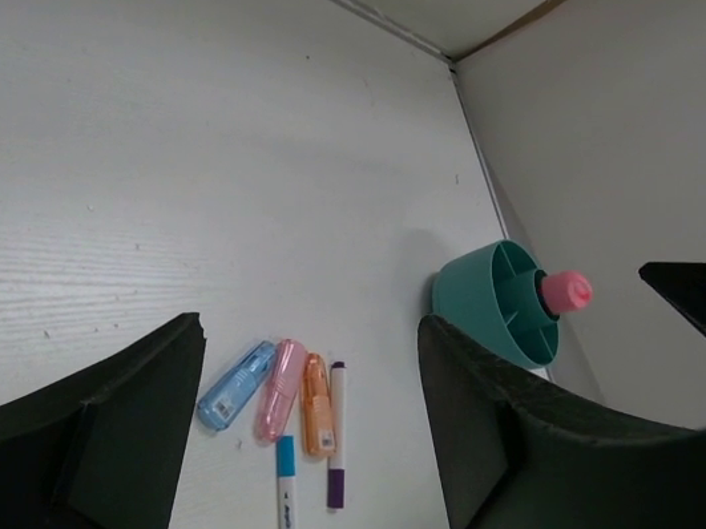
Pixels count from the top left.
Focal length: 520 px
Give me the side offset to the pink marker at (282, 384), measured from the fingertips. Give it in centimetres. 3 cm to the left
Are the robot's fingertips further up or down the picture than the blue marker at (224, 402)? up
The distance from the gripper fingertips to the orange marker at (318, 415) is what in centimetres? 30 cm
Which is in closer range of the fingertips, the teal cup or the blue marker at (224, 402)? the blue marker
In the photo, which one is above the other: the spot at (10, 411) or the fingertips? the fingertips
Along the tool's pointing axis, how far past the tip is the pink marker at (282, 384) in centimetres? 11 cm
